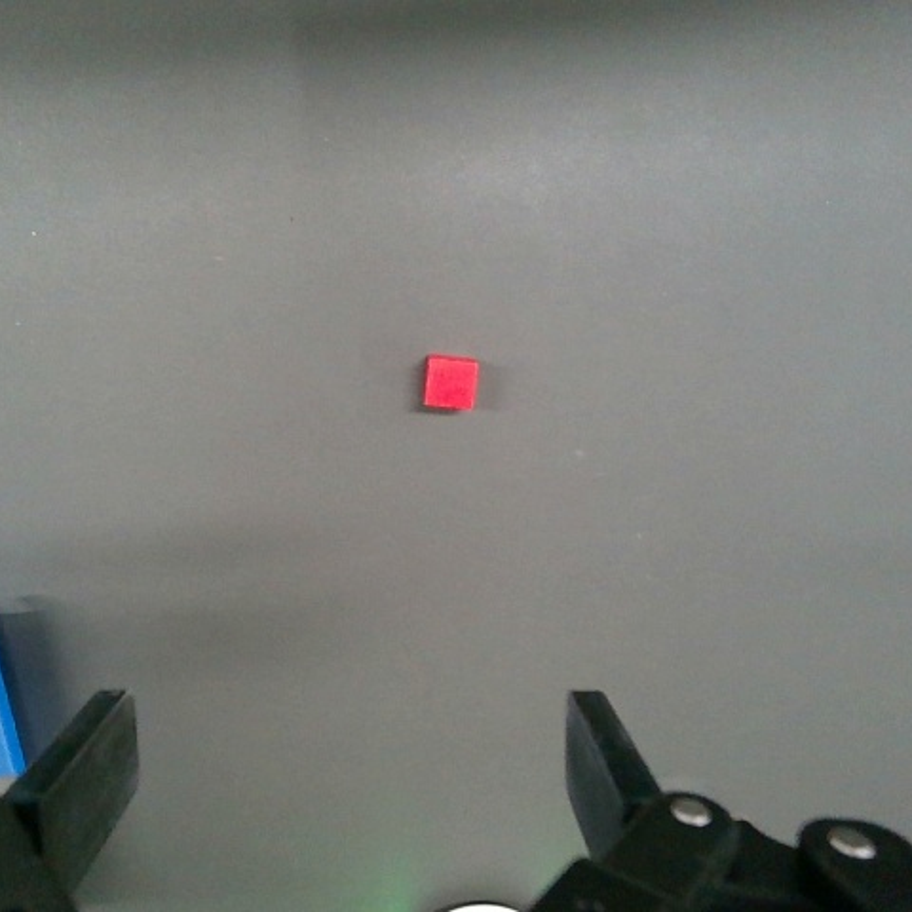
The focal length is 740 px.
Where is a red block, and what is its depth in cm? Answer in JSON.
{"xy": [449, 390], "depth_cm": 56.4}
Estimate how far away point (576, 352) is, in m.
0.57
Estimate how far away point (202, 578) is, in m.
0.61
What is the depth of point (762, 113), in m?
0.54
